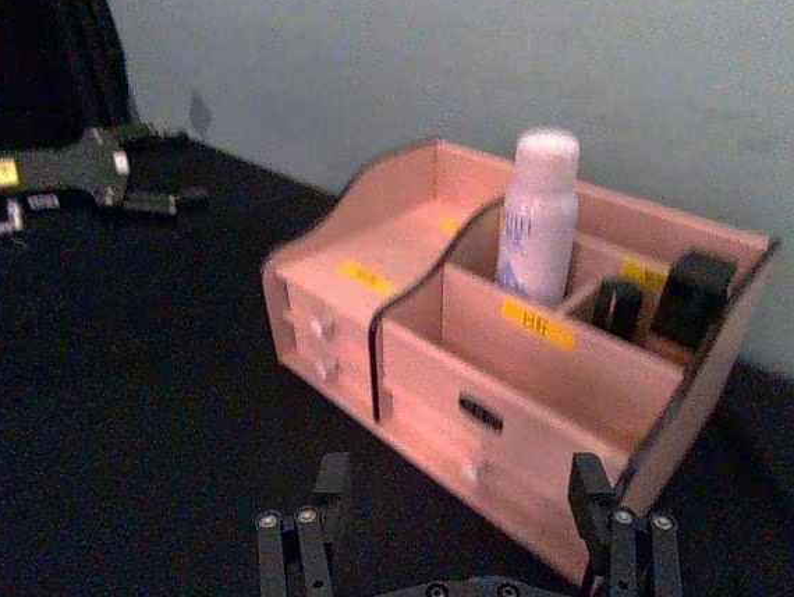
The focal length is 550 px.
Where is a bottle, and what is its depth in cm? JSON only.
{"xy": [539, 218], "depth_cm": 31.2}
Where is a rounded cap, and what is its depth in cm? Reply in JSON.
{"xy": [548, 152], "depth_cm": 29.5}
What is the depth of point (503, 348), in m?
0.35
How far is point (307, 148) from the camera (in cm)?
72.0
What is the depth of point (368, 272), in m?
0.39
